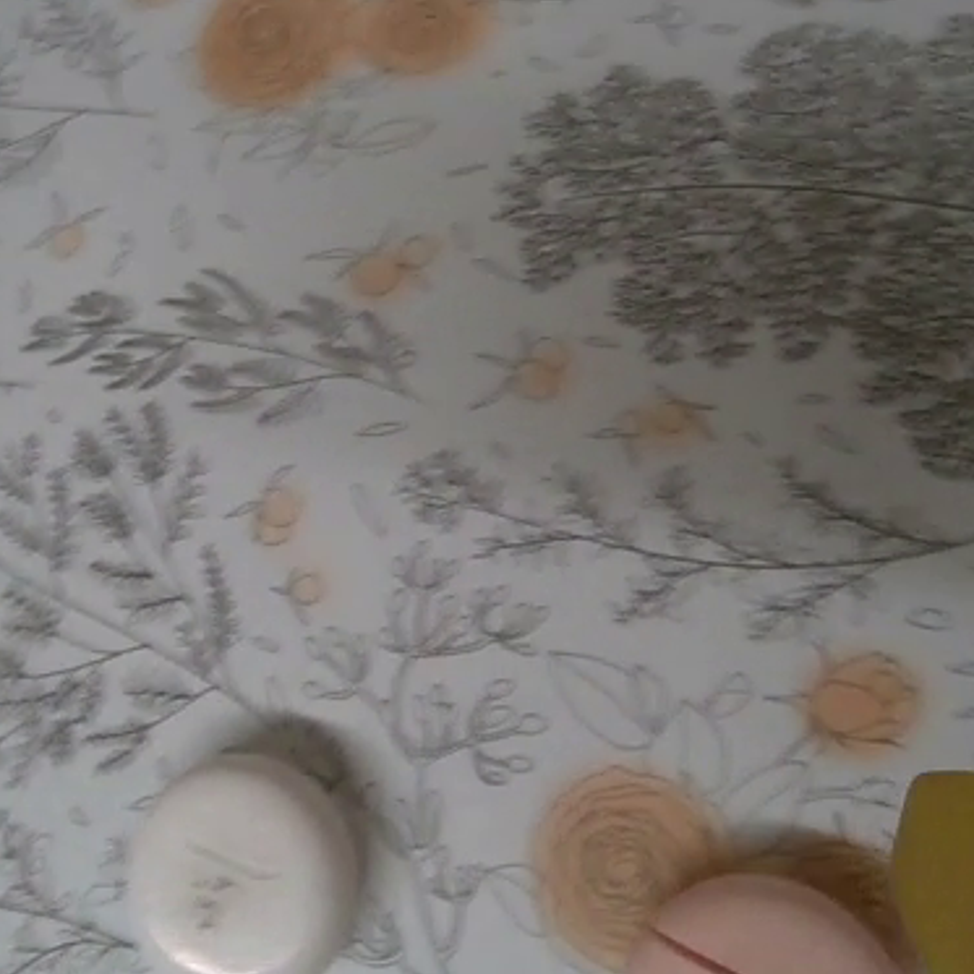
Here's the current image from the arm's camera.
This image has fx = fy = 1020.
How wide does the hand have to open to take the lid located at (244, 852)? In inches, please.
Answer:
1.9 in
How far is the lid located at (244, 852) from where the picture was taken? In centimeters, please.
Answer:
20.8 cm
